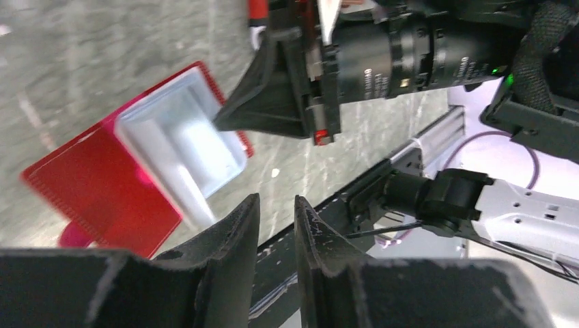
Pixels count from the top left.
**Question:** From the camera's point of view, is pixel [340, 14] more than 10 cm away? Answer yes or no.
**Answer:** yes

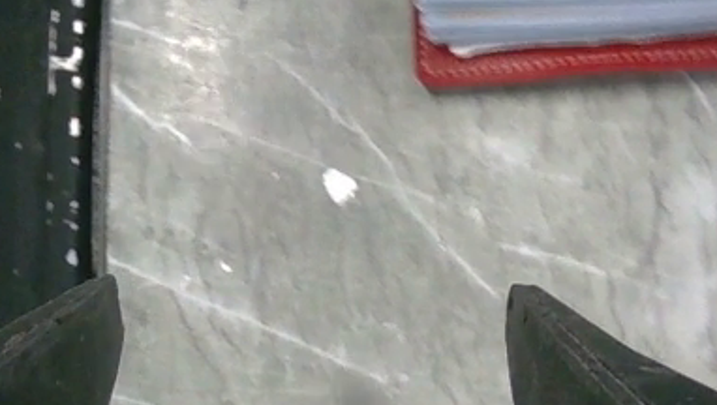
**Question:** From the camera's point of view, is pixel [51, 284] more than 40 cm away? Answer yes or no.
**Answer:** no

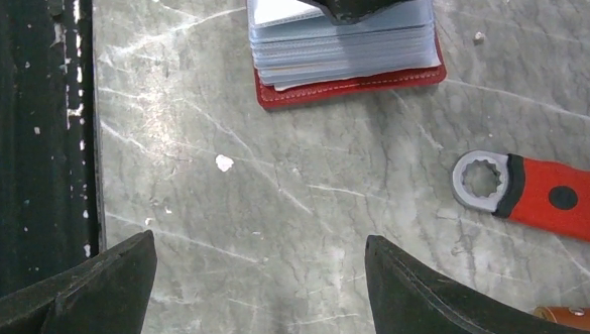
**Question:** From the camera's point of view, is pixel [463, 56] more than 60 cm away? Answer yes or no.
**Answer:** no

